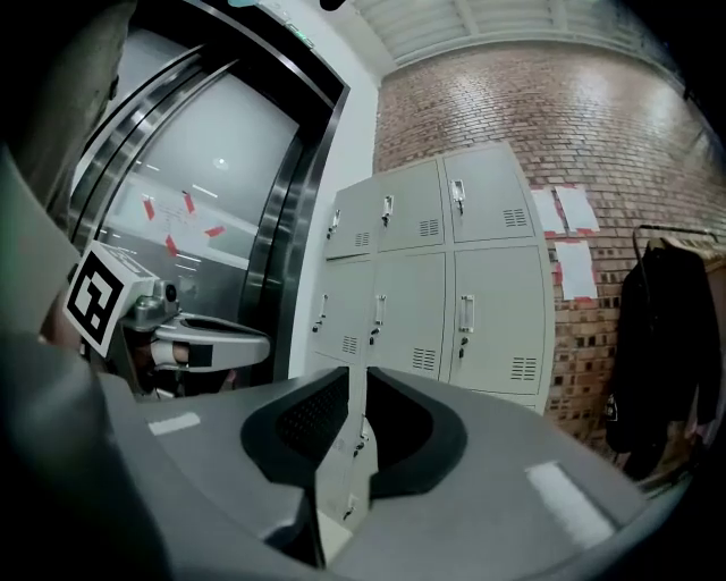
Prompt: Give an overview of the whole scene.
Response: A wide-angle camera looks over a gripper toward a bank of pale grey metal lockers against a brick wall. A dark metal-framed glass door is on the left, with another gripper-like device in front of it. Dark clothing hangs from a rack on the right, near sheets of paper taped to the wall.

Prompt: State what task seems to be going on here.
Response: A gripper is facing a bank of lockers, perhaps to open one, though the exact task isn't clear.

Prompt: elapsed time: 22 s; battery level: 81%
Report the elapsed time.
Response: The elapsed time is 22 s.

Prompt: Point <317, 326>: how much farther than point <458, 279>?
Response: Point <317, 326> is farther by 30.2 centimetres.

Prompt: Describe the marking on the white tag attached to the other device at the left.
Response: It has a blocky black-and-white square pattern, like a printed tracking marker.

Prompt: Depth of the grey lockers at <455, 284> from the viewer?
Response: Estimated at 49.1 centimetres.

